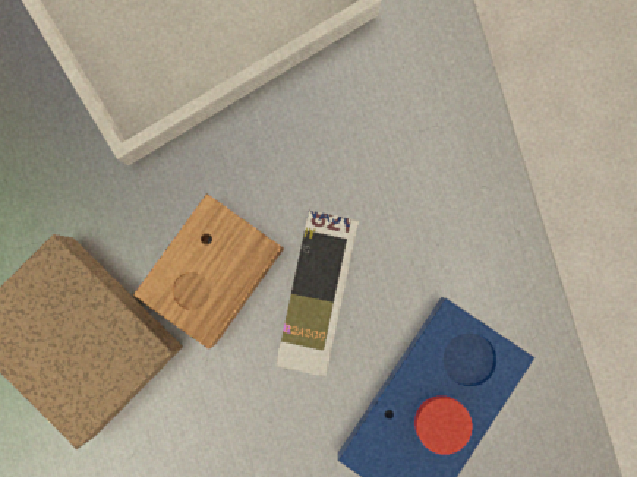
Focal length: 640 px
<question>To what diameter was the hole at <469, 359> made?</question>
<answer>approximately 3 centimetres</answer>
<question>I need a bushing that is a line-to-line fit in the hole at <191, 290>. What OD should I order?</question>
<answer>approximately 2 centimetres</answer>
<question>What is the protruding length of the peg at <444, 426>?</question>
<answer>approximately 1 centimetre</answer>
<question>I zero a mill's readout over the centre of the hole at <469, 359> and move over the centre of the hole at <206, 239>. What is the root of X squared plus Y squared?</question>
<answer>approximately 16 centimetres</answer>
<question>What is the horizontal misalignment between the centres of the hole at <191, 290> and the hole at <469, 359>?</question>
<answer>approximately 15 centimetres</answer>
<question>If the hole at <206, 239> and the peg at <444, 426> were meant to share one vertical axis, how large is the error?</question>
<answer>approximately 16 centimetres</answer>
